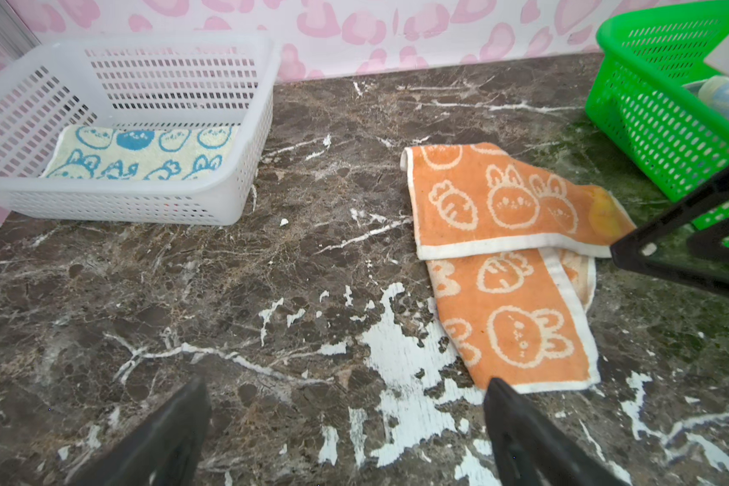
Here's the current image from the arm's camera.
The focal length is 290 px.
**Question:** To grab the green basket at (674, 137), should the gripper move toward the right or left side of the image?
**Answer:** right

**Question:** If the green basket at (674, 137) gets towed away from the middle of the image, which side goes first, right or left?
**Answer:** right

